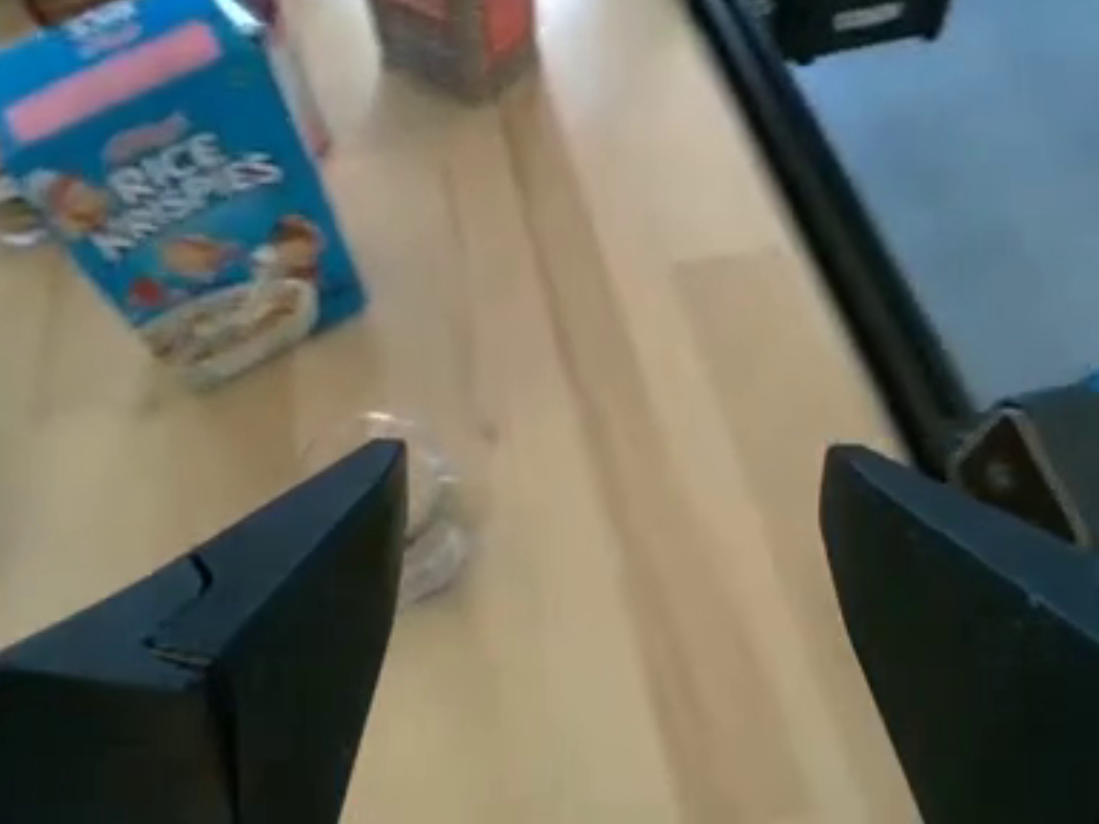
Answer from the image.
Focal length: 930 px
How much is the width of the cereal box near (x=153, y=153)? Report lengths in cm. About 7.2 centimeters.
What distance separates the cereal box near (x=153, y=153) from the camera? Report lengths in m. About 0.252 meters.
